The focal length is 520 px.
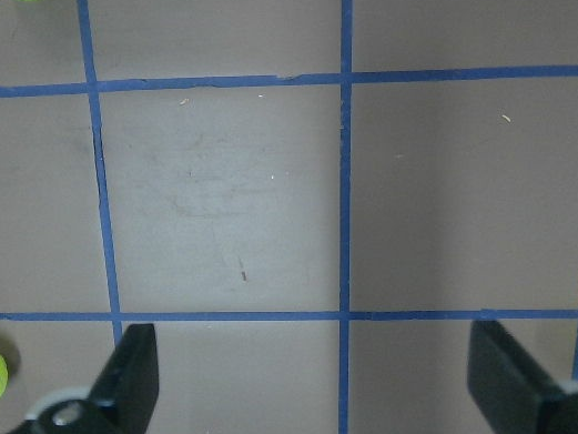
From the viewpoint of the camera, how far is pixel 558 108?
478 mm

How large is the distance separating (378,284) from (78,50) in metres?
0.367

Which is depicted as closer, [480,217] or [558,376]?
[480,217]

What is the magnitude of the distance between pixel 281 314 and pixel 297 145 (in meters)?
0.176

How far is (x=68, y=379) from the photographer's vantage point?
1.859 feet

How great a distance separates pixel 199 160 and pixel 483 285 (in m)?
0.308

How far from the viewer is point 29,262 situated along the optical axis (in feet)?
1.744

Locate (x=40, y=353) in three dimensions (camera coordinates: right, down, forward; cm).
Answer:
(-26.9, 14.8, 55.9)

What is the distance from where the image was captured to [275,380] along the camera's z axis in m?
0.559

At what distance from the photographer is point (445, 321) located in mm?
536

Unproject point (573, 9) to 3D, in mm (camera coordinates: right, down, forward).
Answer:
(249, -182, 456)

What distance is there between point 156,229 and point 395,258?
240mm

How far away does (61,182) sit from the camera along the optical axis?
0.508 metres

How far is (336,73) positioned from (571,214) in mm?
263

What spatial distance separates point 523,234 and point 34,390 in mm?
541

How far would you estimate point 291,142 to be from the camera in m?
0.492

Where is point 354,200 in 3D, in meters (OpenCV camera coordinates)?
(0.063, -0.016, 0.505)

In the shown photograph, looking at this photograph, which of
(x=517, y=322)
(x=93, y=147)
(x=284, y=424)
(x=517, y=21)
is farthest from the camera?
(x=284, y=424)

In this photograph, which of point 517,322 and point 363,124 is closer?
point 363,124

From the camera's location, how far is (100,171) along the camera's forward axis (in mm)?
504

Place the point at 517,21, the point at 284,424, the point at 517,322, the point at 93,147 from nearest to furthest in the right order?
1. the point at 517,21
2. the point at 93,147
3. the point at 517,322
4. the point at 284,424

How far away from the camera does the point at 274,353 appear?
1.808ft
